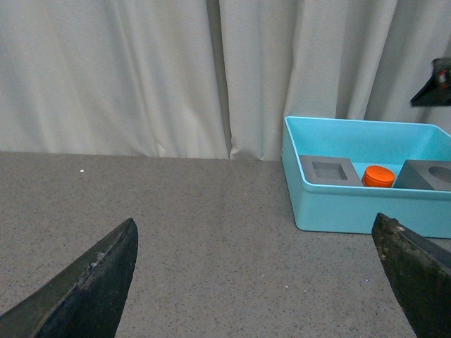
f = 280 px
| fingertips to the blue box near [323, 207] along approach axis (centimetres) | 26.2 |
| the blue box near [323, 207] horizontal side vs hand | right |
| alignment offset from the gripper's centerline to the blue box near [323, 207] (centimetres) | right by 13.8; down by 18.9 |
